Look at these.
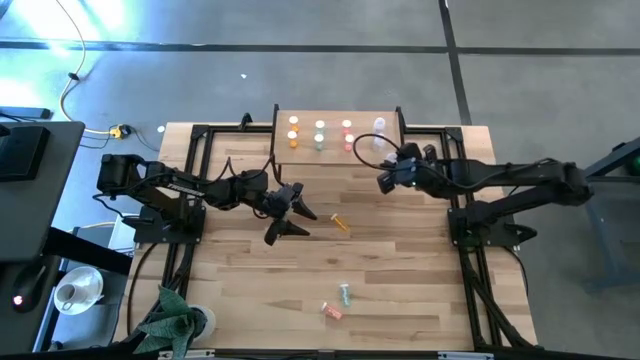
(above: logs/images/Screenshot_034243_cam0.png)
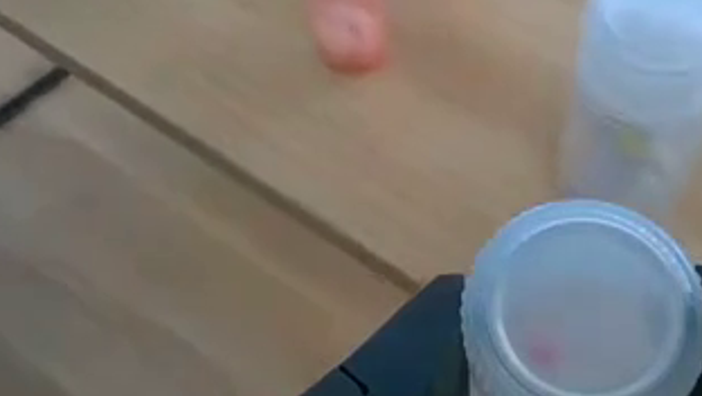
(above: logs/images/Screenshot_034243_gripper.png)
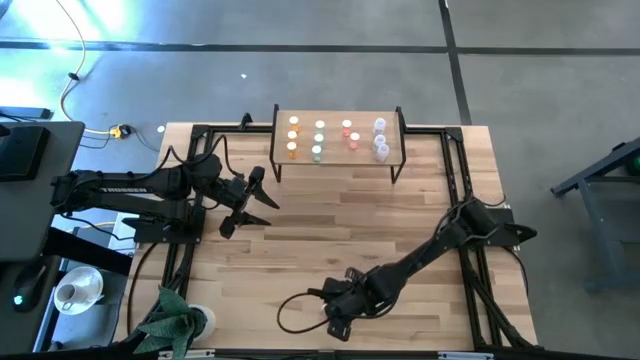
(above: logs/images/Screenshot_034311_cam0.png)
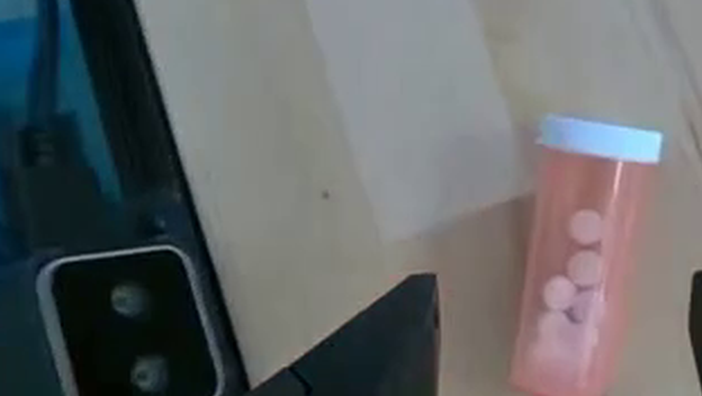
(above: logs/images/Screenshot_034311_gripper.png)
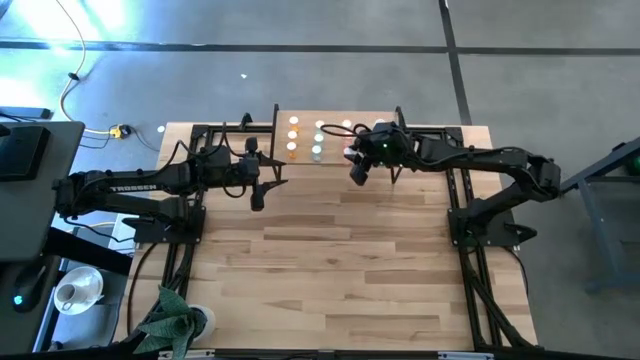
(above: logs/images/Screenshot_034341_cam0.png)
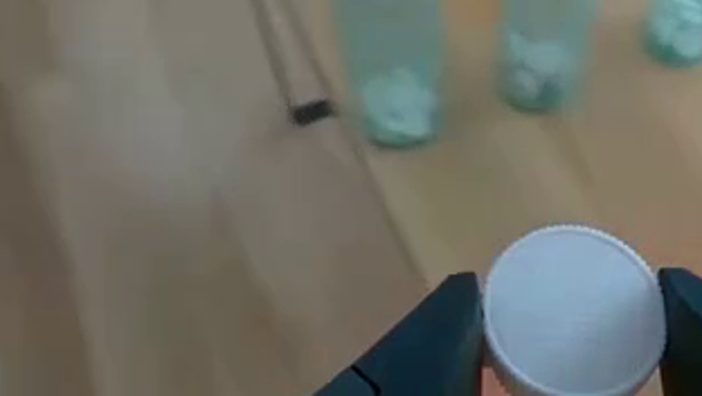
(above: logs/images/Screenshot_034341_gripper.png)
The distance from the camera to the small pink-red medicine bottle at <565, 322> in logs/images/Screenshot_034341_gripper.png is 3.9 inches.
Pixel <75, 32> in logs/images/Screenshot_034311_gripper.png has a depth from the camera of 9.3 inches.
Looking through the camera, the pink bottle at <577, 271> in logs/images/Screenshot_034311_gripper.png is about 6.7 inches away.
